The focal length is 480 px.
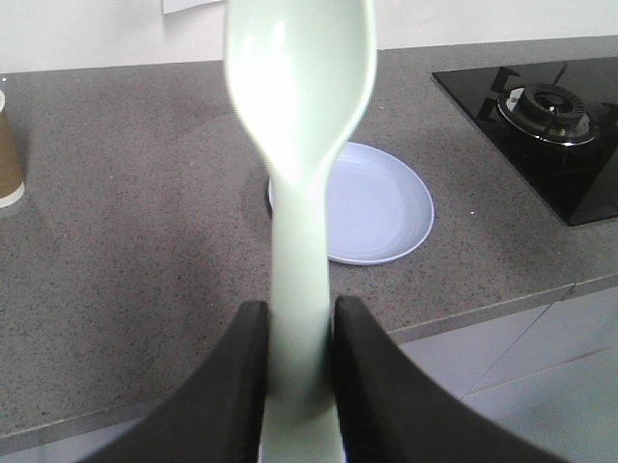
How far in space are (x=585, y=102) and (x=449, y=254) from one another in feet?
1.655

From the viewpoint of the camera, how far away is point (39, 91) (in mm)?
749

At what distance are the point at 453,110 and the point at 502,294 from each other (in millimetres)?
383

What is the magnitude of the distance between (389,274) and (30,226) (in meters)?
0.435

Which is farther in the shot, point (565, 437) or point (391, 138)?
point (565, 437)

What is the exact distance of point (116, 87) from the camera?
77.9 centimetres

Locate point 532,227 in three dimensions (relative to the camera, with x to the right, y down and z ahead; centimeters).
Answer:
(32.7, 2.4, 66.6)

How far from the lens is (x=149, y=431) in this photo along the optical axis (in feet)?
0.212

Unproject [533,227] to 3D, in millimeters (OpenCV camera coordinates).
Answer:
(328, 24, 666)

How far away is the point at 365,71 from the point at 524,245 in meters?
0.589

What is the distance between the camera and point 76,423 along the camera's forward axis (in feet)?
1.452

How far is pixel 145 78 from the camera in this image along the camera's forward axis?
0.806 metres

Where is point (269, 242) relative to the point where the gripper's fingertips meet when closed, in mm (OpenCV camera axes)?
(-35, 11, 474)

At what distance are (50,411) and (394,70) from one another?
77.4cm

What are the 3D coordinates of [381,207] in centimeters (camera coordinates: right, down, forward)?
(11.5, -0.3, 64.9)

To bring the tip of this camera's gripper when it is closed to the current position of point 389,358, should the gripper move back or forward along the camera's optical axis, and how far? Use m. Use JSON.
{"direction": "back", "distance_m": 0.035}

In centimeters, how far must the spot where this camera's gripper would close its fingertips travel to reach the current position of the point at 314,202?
3.2

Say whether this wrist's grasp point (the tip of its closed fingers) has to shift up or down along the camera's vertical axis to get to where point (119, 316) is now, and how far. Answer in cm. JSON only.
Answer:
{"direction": "down", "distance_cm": 8.3}

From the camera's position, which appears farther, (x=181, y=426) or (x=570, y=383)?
(x=570, y=383)

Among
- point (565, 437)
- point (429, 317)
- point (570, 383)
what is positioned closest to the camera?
point (429, 317)

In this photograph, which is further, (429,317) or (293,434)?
(429,317)

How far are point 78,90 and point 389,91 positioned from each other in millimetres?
525

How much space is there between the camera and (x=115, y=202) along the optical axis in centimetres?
61.2

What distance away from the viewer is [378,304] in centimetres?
55.1

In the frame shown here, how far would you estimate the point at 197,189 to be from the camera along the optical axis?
643 millimetres

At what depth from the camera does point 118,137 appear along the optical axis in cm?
69.7

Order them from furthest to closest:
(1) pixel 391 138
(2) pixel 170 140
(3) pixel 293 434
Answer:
(1) pixel 391 138
(2) pixel 170 140
(3) pixel 293 434
